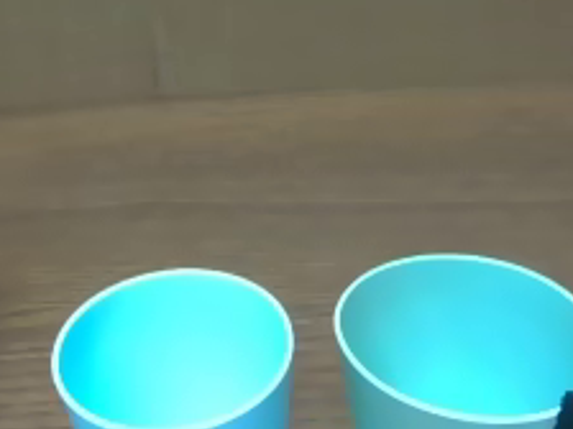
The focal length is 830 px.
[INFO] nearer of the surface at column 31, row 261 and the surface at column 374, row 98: the surface at column 31, row 261
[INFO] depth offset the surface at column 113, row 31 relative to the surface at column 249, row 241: 13.5 cm
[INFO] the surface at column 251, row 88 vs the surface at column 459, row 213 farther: the surface at column 251, row 88
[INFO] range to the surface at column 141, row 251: 45.8 cm
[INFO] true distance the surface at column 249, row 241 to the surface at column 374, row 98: 20.2 cm
